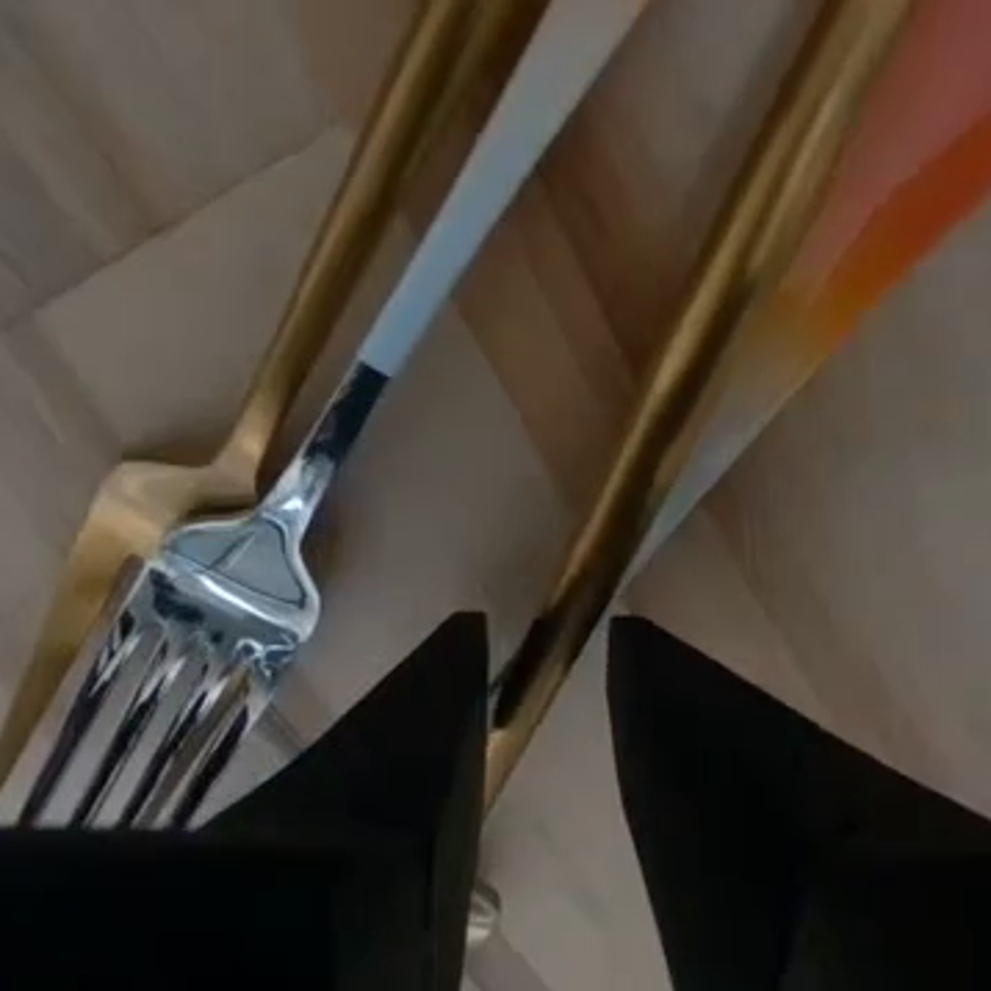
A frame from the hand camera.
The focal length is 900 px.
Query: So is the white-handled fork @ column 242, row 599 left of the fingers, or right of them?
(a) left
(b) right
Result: (a)
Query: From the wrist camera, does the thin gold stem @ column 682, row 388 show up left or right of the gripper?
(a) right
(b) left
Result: (a)
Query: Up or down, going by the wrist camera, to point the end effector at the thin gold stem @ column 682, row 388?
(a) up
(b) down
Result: (a)
